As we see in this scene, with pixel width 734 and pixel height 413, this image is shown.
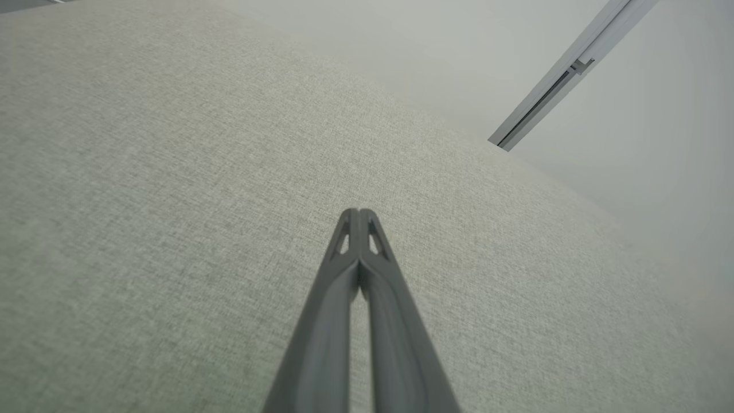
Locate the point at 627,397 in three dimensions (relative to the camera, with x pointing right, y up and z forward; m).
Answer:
(0.178, -0.136, 0.178)

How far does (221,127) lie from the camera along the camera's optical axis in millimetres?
193

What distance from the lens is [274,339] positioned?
12.4 centimetres

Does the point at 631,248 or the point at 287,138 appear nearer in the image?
the point at 287,138

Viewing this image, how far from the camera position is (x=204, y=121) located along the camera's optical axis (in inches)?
7.50

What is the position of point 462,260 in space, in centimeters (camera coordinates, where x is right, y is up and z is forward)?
(6.8, -4.5, 19.8)

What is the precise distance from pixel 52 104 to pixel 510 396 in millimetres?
311

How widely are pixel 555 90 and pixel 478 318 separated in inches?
25.27

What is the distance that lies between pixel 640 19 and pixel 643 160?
319 millimetres

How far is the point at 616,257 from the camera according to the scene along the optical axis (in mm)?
291

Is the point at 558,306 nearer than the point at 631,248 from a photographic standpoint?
Yes

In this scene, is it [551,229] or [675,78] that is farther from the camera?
[675,78]

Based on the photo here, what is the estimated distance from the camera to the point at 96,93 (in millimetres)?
173

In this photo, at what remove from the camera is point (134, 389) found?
0.097 metres

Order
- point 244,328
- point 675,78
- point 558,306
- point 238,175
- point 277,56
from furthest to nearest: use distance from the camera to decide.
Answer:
point 675,78, point 277,56, point 558,306, point 238,175, point 244,328

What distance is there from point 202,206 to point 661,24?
2.593ft

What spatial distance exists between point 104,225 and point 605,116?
2.728 ft

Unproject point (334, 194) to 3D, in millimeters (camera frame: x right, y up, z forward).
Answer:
(-21, 2, 191)

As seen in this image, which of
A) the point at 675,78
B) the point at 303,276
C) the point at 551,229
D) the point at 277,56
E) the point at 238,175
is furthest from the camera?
the point at 675,78

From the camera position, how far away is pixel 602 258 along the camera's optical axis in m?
0.277

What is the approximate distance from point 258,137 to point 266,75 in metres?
0.099

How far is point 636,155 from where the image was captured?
2.068 feet

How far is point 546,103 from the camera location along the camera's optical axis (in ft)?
2.063
